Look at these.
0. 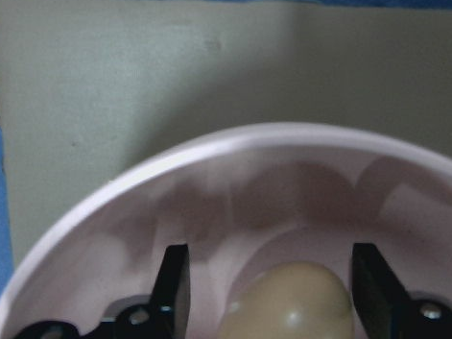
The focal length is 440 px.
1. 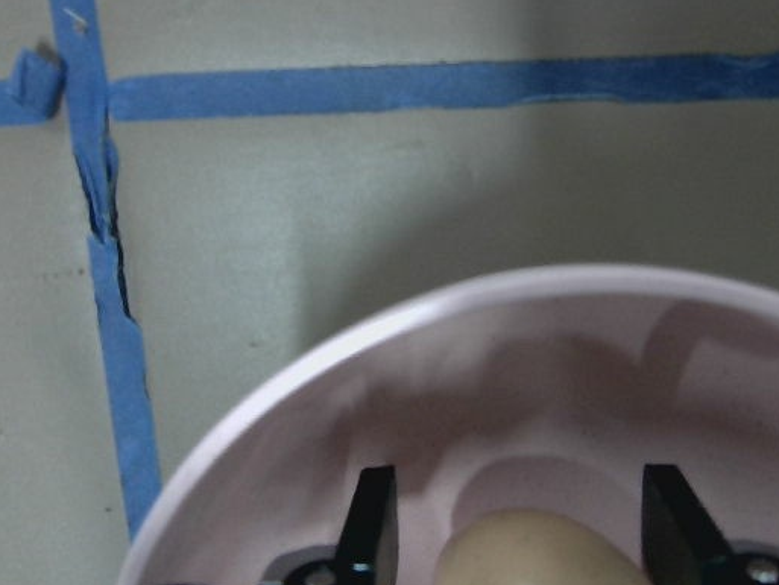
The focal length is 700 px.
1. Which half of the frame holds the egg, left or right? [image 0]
Right.
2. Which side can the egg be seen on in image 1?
Right.
